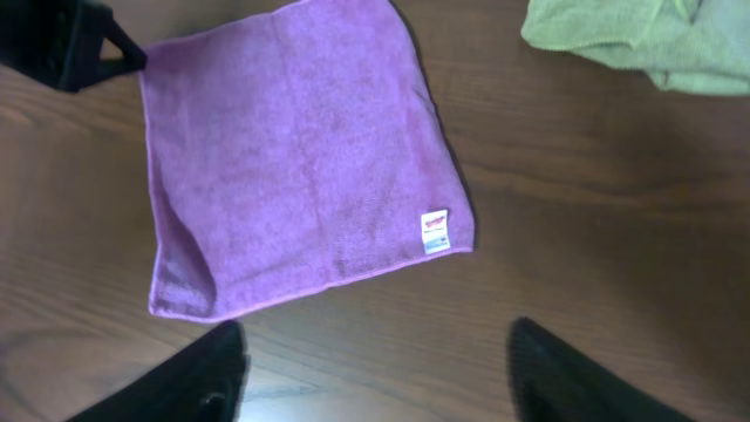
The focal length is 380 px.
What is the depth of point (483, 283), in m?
0.300
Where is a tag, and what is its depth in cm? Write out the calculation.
Pixel: (436, 240)
Opposite edges: (433, 212), (436, 251)
Apparent size = sqrt((436 - 433)**2 + (251 - 212)**2) = 39 px
Real size ~ 3.3 cm
Depth = focal length * real size / apparent size = 380 * 3.3 / 39 = 32.2 cm
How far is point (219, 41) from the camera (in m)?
0.399
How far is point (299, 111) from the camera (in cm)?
36.3
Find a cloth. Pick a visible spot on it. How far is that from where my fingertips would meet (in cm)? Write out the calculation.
Where the fingertips would meet: at (370, 349), depth ~ 9.5 cm
Cloth: at (300, 164), depth ~ 34.5 cm
Forward = object depth - fingertip depth = 34.5 - 9.5 = 25.0 cm
Right of the fingertips ~ -6.4 cm
Down from the fingertips ~ -7.5 cm
Straight-line distance = sqrt(forward**2 + right**2 + down**2) = sqrt(25.0**2 + (-6.4)**2 + (-7.5)**2) = 26.9 cm
